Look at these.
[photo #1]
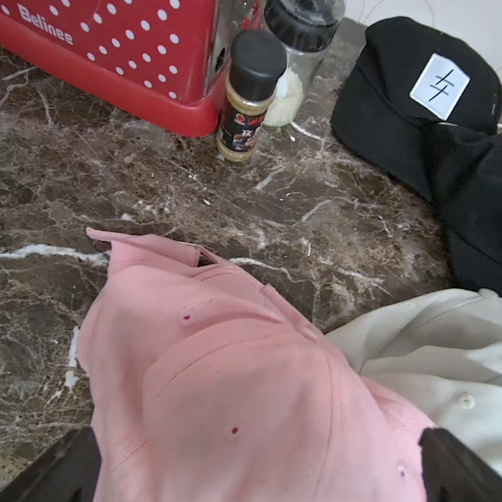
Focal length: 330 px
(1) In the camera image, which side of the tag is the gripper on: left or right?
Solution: left
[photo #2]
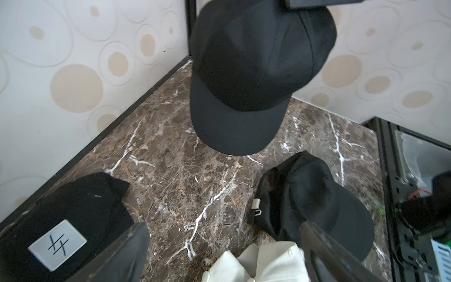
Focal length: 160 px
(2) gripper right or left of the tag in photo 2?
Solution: right
